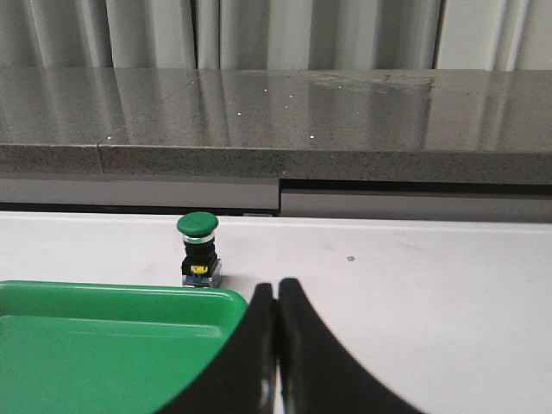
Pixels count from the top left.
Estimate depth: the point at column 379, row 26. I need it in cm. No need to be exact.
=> 93 cm
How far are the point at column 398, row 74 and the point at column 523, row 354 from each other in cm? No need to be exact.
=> 72 cm
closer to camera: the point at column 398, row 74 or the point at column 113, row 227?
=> the point at column 113, row 227
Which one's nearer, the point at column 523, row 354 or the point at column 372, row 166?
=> the point at column 523, row 354
